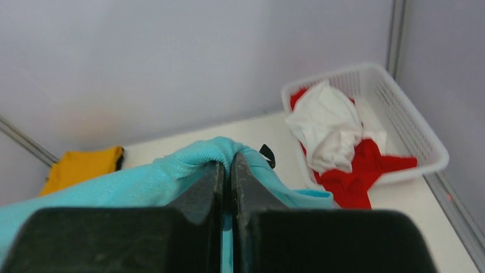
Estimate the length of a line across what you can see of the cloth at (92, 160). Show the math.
True size ≈ 26.0 cm
Edge pixels: (49, 175), (122, 150)
Size in the image = √((122 − 49)² + (175 − 150)²) = 77 px
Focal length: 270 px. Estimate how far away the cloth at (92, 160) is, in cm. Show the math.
Depth = focal length × true size ÷ size in the image = 270 × 26.0 ÷ 77 = 91.2 cm
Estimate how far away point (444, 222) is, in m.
0.513
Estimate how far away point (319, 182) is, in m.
0.532
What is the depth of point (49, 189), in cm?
84.5
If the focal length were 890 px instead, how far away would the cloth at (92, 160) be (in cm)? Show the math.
Depth = focal length × true size ÷ size in the image = 890 × 26.0 ÷ 77 = 300.5 cm
